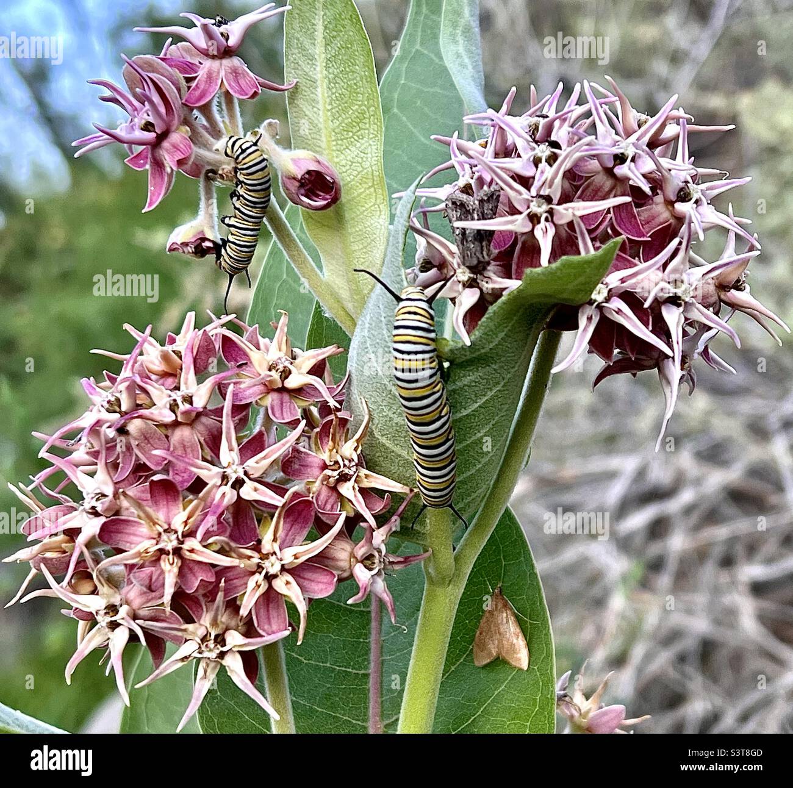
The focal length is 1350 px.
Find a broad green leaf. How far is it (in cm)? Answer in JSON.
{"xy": [462, 682], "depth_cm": 28.0}
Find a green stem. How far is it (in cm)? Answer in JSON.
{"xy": [468, 553], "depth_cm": 24.3}
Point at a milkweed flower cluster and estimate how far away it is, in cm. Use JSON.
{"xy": [586, 210], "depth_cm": 21.7}
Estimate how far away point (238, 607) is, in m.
0.224
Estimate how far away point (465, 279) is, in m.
0.222
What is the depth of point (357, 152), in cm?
25.3
